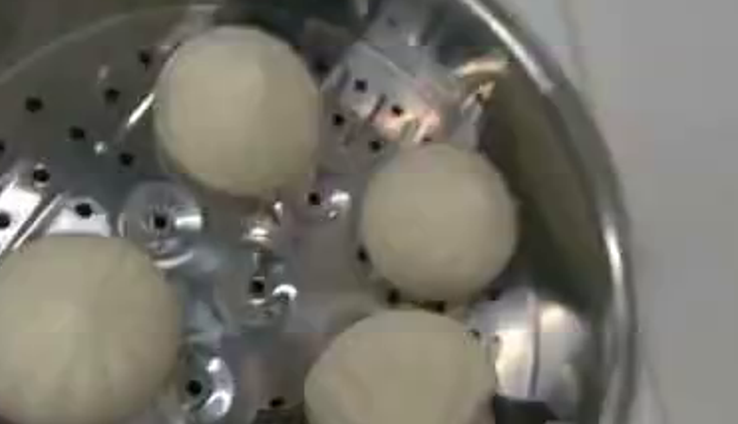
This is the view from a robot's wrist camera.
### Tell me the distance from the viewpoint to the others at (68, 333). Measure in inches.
~8.3 in

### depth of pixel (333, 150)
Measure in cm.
~32.3 cm

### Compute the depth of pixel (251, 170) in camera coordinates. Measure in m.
~0.271 m

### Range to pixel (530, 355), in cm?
~30.1 cm

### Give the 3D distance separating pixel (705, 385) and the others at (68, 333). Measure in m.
~0.458 m

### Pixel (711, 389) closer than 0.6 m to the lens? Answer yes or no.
Yes

